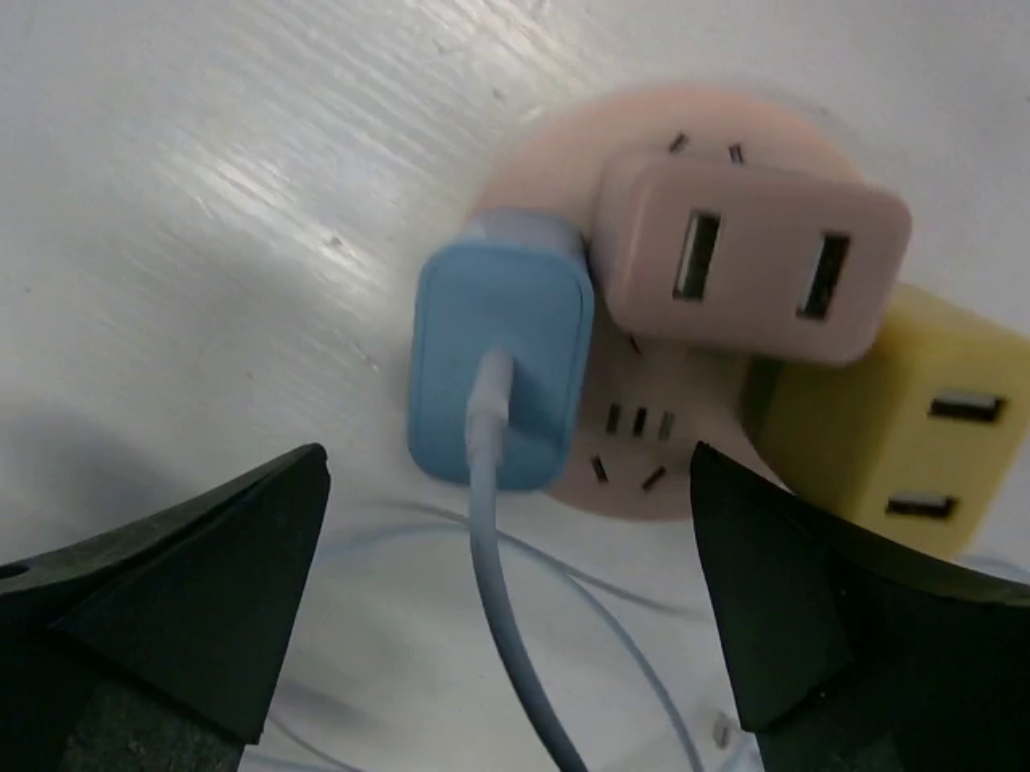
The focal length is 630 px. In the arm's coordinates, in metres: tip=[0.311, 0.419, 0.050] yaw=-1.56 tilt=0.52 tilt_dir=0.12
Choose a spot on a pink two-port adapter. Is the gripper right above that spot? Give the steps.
Pink two-port adapter: pixel (749, 258)
Where the gripper would land: (517, 406)
Error right in the image ≈ 0.041 m
Error up in the image ≈ 0.055 m
Image right, in the arm's axes = (cos(yaw), sin(yaw)) = (cos(-1.56), sin(-1.56)) = (0.011, -1.000)
Image up, in the arm's axes = (-sin(yaw), cos(yaw)) = (1.000, 0.011)
Move = error right * image right + error up * image up = 0.041 * (0.011, -1.000) + 0.055 * (1.000, 0.011) = (0.055, -0.040) m
Goal = tip + move = (0.311, 0.419) + (0.055, -0.040) = (0.366, 0.379) m
Length of the move = sqrt(0.055^2 + (-0.040)^2) = 0.068 m
Lined up (within 0.02 m)? 0.068 >= 0.02, so no
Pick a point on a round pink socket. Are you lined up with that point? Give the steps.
Round pink socket: pixel (644, 443)
Where the gripper would land: (517, 406)
Error right in the image ≈ 0.033 m
Error up in the image ≈ 0.002 m
Image right, in the arm's axes = (cos(yaw), sin(yaw)) = (cos(-1.56), sin(-1.56)) = (0.011, -1.000)
Image up, in the arm's axes = (-sin(yaw), cos(yaw)) = (1.000, 0.011)
Move = error right * image right + error up * image up = 0.033 * (0.011, -1.000) + 0.002 * (1.000, 0.011) = (0.002, -0.033) m
Goal = tip + move = (0.311, 0.419) + (0.002, -0.033) = (0.313, 0.386) m
Length of the move = sqrt(0.002^2 + (-0.033)^2) = 0.033 m
Lined up (within 0.02 m)? 0.033 >= 0.02, so no
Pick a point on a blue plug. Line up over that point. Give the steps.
Blue plug: pixel (499, 362)
Where the gripper would land: (517, 406)
Error right in the image ≈ 0.004 m
Error up in the image ≈ 0.038 m
Image right, in the arm's axes = (cos(yaw), sin(yaw)) = (cos(-1.56), sin(-1.56)) = (0.011, -1.000)
Image up, in the arm's axes = (-sin(yaw), cos(yaw)) = (1.000, 0.011)
Move = error right * image right + error up * image up = 0.004 * (0.011, -1.000) + 0.038 * (1.000, 0.011) = (0.038, -0.004) m
Goal = tip + move = (0.311, 0.419) + (0.038, -0.004) = (0.349, 0.415) m
Length of the move = sqrt(0.038^2 + (-0.004)^2) = 0.038 m
Lined up already (within 0.02 m)? 0.038 >= 0.02, so no
